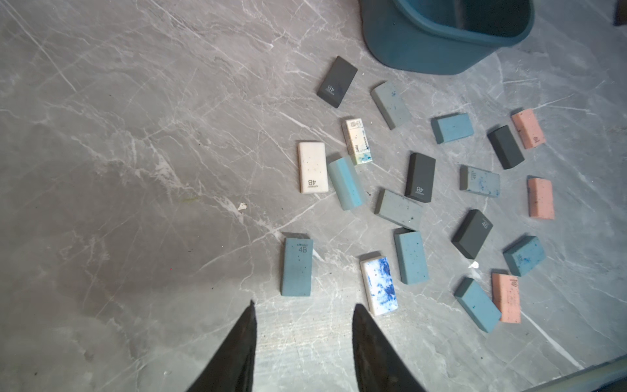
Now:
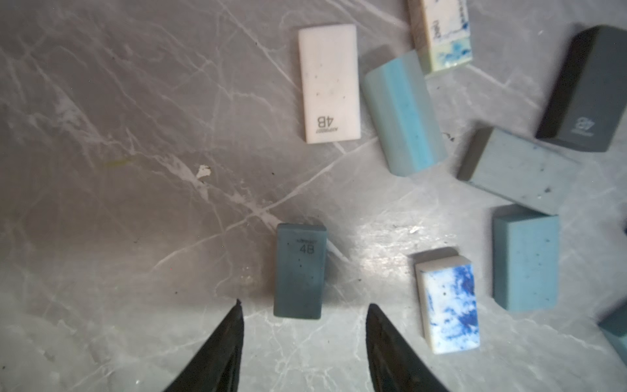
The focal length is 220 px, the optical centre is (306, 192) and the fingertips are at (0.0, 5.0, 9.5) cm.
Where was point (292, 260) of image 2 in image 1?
[294, 256]
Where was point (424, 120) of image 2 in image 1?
[356, 184]
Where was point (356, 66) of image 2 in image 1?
[325, 159]
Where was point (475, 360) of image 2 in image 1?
[399, 324]
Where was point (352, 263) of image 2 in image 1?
[326, 262]
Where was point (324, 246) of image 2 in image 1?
[312, 249]
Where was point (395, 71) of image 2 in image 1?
[342, 163]
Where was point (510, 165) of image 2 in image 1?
[395, 206]
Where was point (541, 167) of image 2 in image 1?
[407, 207]
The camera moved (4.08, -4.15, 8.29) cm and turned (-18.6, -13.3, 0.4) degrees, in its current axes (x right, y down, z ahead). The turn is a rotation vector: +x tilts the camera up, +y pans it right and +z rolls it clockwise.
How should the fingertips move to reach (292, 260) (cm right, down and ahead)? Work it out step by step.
In image 1: (294, 256)
Lens distortion: small
Corrected for the turn = (294, 256) rotated by (18.6, 13.3, -0.4) degrees = (346, 183)
Disparity in y = 183 - 260 = -77 px
Pixels from centre = 183 - 192 = -9 px
Depth = (focal length × move down - pixels from centre × move ahead) / disparity = (220 × (-4.15) - (-9) × 8.29) / (-77) = (-913 - (-74.61)) / (-77) = -838.39 / (-77) = 10.9 cm
Right of the camera ≈ -0.7 cm
Down from the camera ≈ 3.2 cm
From the fingertips = (right, down, depth) - fingertips = (-0.7, 3.2, 10.9) - (0.0, 5.0, 9.5) = (-0.7, -1.8, 1.4) cm
Between the fingers? no
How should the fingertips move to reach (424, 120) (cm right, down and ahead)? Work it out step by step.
In image 1: (356, 184)
Lens distortion: small, but non-square pixels can throw off triangulation
Depth by eye ≈ 9.2 cm
Right of the camera ≈ 4.9 cm
Down from the camera ≈ -2.8 cm
From the fingertips = (right, down, depth) - fingertips = (4.9, -2.8, 9.2) - (0.0, 5.0, 9.5) = (4.9, -7.8, -0.3) cm
Between the fingers? no
